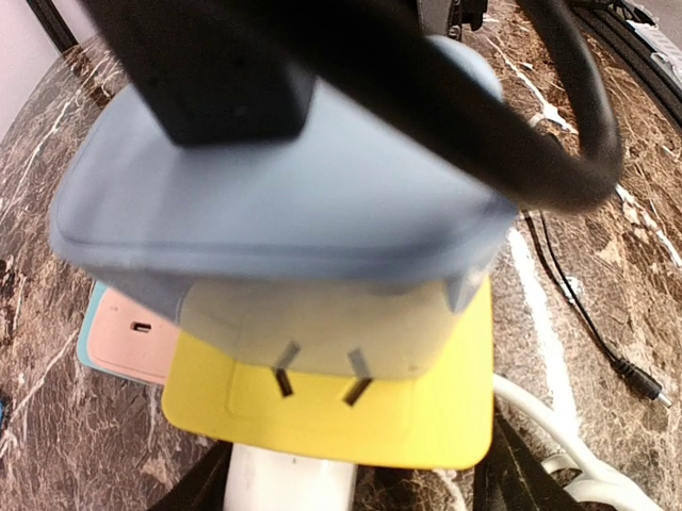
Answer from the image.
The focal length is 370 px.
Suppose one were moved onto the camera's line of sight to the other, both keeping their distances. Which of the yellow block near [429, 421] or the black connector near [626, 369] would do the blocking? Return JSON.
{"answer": "the yellow block"}
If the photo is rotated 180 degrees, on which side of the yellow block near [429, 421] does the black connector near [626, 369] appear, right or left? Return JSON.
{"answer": "left"}
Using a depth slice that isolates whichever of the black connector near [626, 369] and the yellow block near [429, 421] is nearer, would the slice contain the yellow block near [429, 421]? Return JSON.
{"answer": "yes"}
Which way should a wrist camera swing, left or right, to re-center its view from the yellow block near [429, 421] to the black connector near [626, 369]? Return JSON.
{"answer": "right"}
